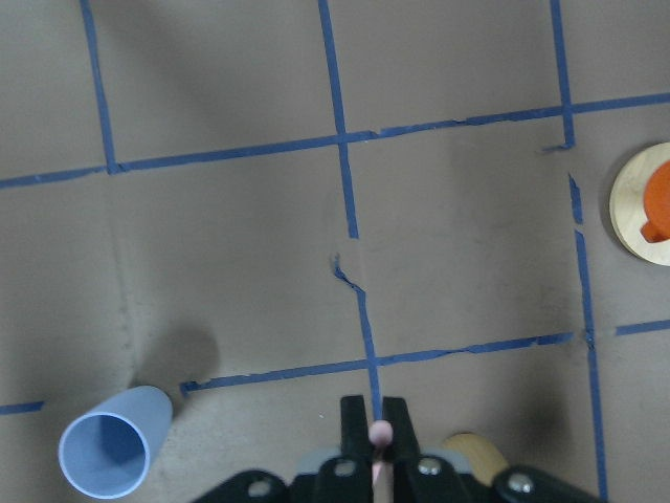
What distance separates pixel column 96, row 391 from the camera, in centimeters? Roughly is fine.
roughly 52cm
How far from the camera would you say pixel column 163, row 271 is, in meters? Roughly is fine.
roughly 0.51m
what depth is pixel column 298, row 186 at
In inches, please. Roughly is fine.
roughly 20in
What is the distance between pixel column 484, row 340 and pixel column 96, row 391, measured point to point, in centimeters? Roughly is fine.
roughly 42cm
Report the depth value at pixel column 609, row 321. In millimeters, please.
roughly 516mm
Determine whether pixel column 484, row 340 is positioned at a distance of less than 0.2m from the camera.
nope
